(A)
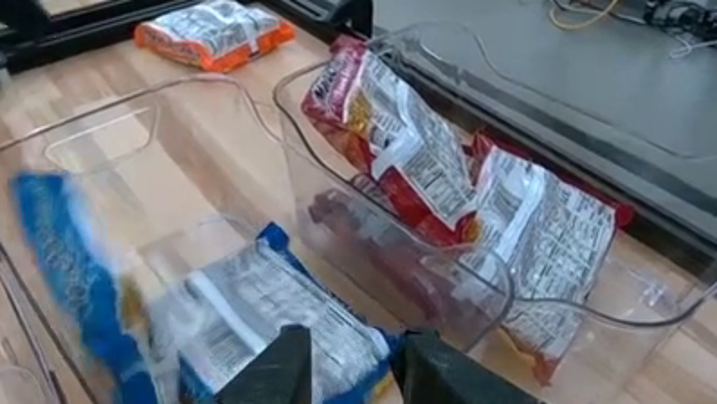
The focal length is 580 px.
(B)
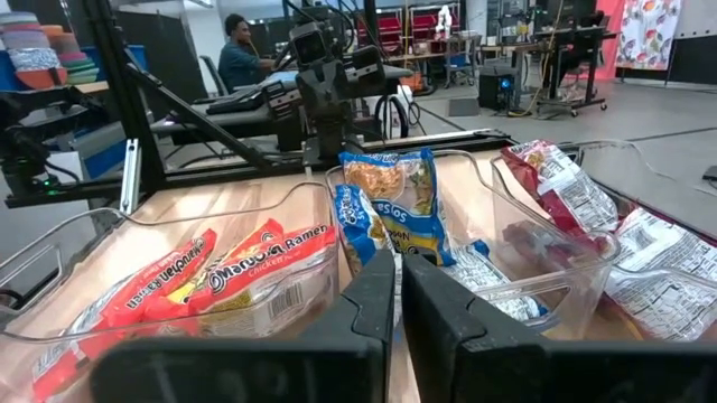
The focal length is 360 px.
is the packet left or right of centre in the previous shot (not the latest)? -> left
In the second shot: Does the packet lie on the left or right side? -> right
